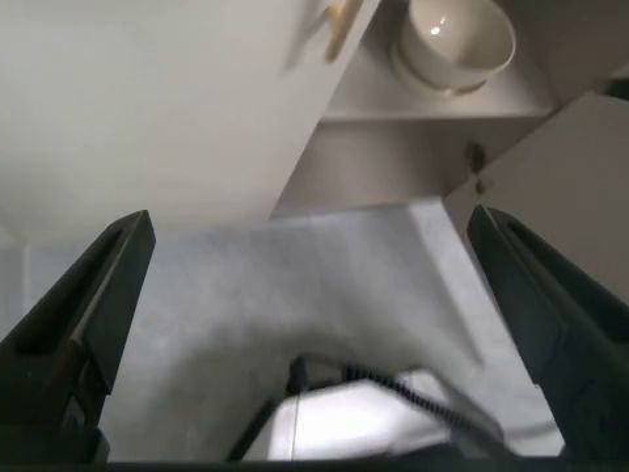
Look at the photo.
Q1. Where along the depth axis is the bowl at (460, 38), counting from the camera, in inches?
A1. 23.2 inches.

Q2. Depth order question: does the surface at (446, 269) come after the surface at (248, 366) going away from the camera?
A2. Yes.

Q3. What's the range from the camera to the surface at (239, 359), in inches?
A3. 30.6 inches.

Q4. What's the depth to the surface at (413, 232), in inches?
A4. 39.2 inches.

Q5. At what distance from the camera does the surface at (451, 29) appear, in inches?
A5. 23.0 inches.

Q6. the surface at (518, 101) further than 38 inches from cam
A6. No.

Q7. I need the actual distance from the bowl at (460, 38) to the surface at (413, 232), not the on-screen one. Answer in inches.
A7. 19.0 inches.

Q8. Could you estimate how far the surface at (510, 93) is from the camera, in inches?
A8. 24.5 inches.

